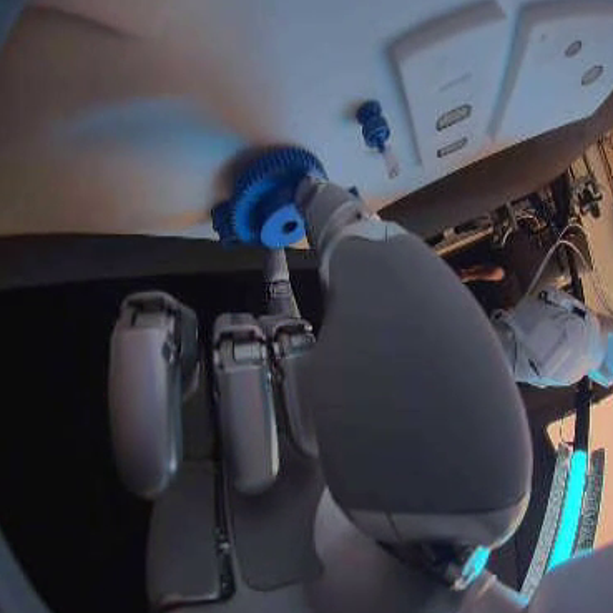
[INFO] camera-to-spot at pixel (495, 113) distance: 9.4 cm
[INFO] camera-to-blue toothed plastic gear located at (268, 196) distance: 13.1 cm
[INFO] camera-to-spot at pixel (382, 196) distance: 20.6 cm
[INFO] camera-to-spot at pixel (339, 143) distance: 11.7 cm
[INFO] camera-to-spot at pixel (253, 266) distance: 31.3 cm
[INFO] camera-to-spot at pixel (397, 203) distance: 23.3 cm
